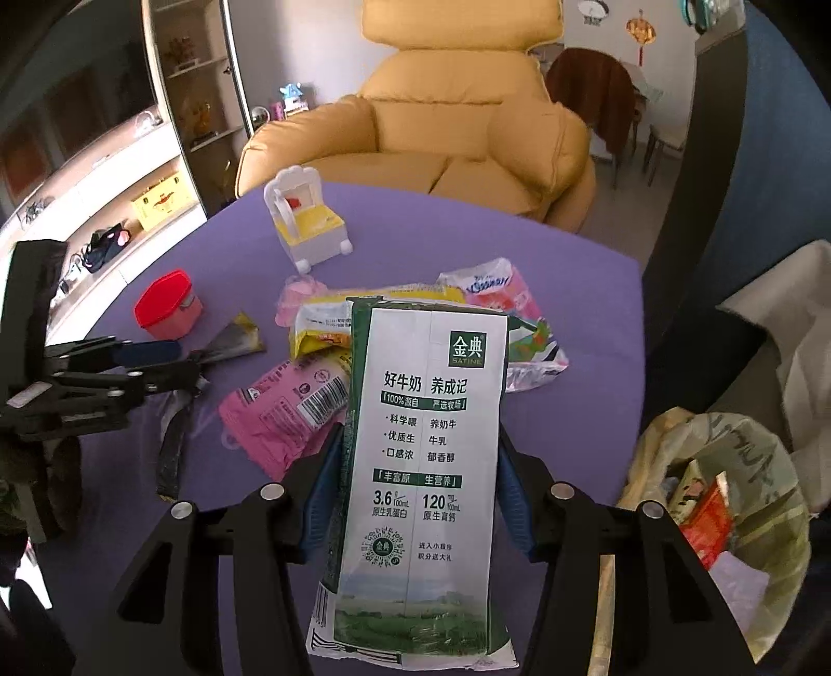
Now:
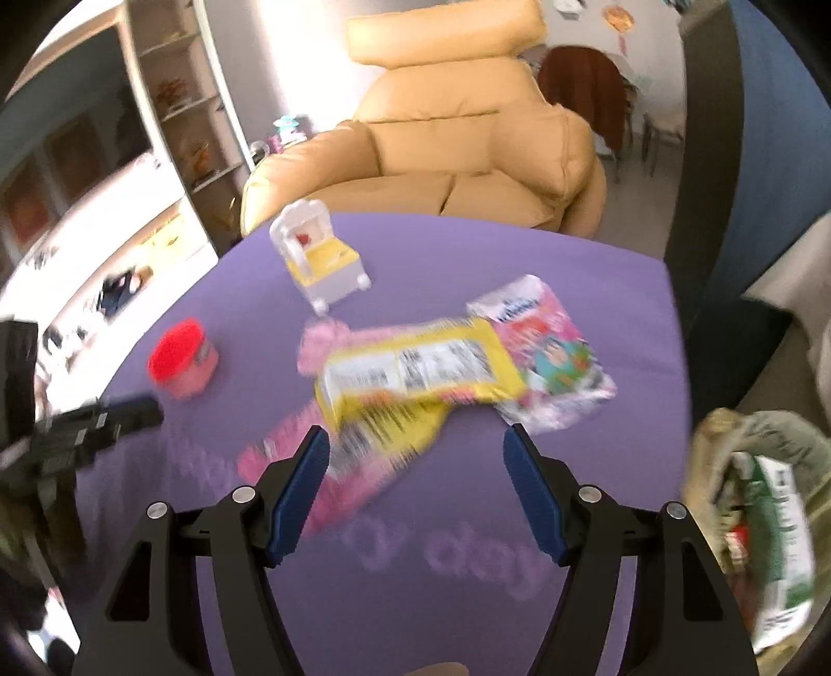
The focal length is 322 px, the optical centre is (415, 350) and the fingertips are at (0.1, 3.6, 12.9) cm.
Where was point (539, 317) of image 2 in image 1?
[505, 293]
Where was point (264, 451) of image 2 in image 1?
[249, 398]
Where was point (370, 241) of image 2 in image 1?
[357, 211]
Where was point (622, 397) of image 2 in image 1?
[575, 372]
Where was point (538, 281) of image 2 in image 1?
[508, 263]
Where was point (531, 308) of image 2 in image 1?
[498, 284]
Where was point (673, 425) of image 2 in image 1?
[625, 407]
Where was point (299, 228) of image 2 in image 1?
[291, 191]
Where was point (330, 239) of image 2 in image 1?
[319, 206]
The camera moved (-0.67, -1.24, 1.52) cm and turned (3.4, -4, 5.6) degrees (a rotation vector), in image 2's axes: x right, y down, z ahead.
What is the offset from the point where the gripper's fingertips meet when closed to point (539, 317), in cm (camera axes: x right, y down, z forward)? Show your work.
Match in image 1: (505, 293)
Lens distortion: too large to triangulate
Depth by eye ≈ 19.7 cm
Right of the camera ≈ 8.0 cm
Down from the camera ≈ -2.1 cm
Offset = (right, down, depth) - fingertips = (8.0, -2.1, 19.7) - (0.1, 3.6, 12.9) = (7.9, -5.7, 6.8) cm
Would closing now pinch that exact spot? no
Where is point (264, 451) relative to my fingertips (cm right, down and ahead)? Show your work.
Match in image 1: (249, 398)
Lens distortion: too large to triangulate
Depth by eye ≈ 15.3 cm
Right of the camera ≈ -8.1 cm
Down from the camera ≈ 5.4 cm
Offset = (right, down, depth) - fingertips = (-8.1, 5.4, 15.3) - (0.1, 3.6, 12.9) = (-8.2, 1.8, 2.4) cm
Would closing now pinch that exact spot? no
